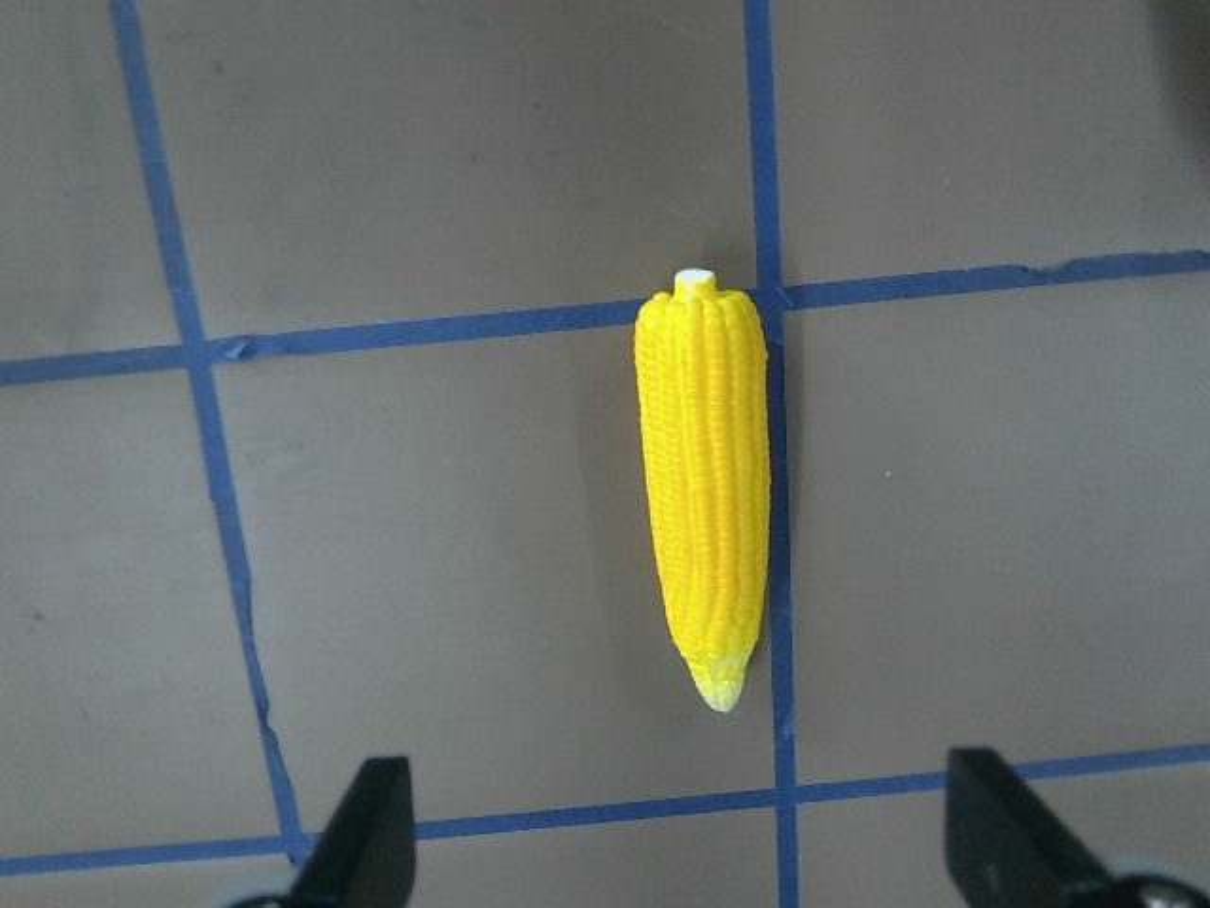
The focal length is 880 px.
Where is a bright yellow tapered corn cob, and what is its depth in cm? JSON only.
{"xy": [700, 339], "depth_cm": 31.6}
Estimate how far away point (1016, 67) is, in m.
0.339
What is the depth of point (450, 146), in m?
0.340
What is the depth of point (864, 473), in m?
0.382
